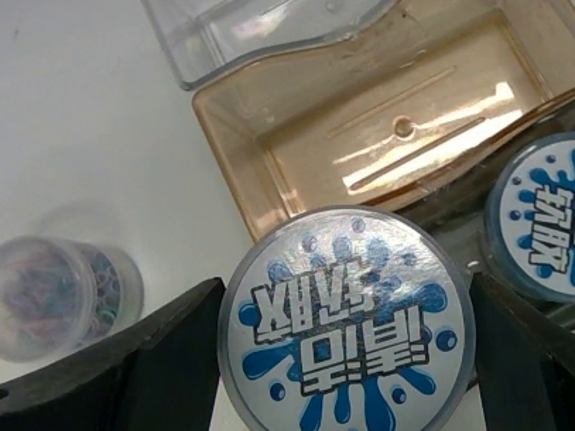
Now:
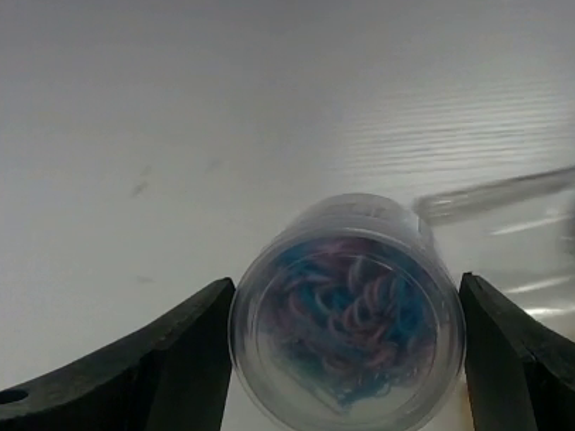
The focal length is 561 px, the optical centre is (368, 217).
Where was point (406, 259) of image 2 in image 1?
moved
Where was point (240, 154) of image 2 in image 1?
[36, 21]
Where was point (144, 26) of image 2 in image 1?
out of view
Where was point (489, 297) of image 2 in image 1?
on the gripper
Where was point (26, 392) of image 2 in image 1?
on the gripper
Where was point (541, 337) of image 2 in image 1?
on the gripper
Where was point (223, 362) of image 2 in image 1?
on the gripper
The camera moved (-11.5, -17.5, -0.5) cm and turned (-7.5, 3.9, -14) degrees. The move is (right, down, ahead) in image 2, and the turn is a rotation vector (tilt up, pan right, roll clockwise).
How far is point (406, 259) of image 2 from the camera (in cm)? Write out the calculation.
Match in image 1: it moved, so can't triangulate
Estimated depth ≈ 14.9 cm
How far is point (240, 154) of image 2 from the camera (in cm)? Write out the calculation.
Match in image 1: (36, 21)
Lens distortion: small
With the camera's turn undone = (36, 21) rotated by (7.5, -3.9, 14) degrees = (32, -166)
Shift in y = -166 - 154 = -320 px
Pixels from centre = -166 - 217 = -383 px
Depth = (focal length · move down - pixels from centre · move ahead) / shift = (561 · (-17.5) - (-383) · (-0.5)) / (-320) = (-9817.5 - 191.5) / (-320) = -10009 / (-320) = 31.3 cm
